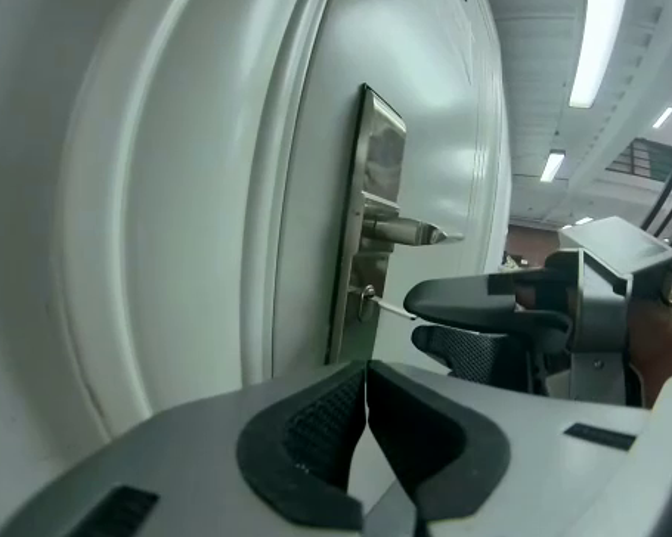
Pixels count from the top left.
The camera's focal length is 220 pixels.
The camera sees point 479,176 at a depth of 57.7cm.
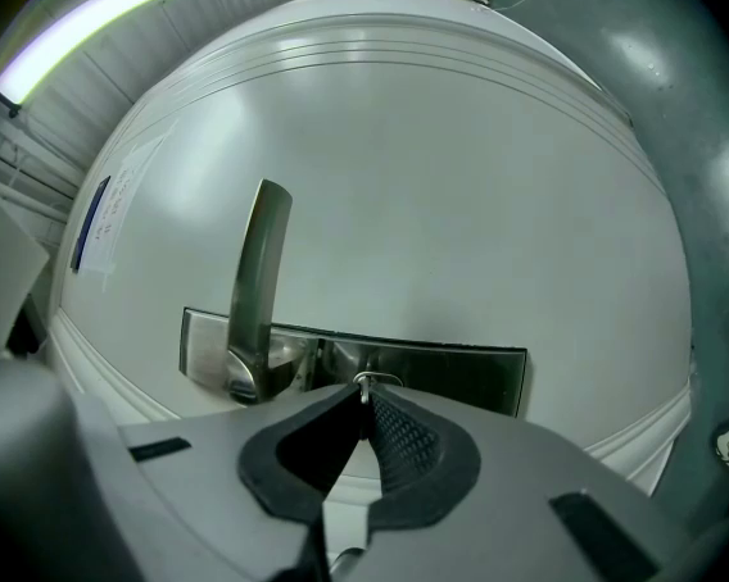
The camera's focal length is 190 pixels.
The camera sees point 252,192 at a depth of 18.4cm.
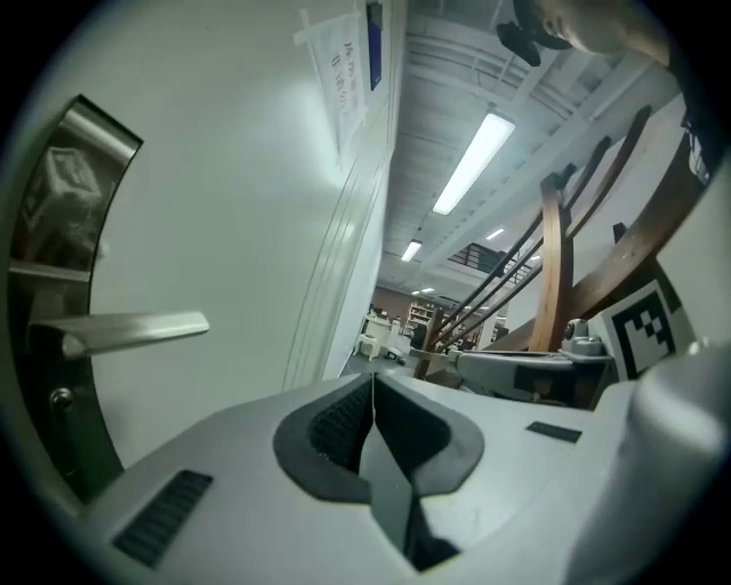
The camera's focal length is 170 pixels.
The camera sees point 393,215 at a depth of 273.4cm.
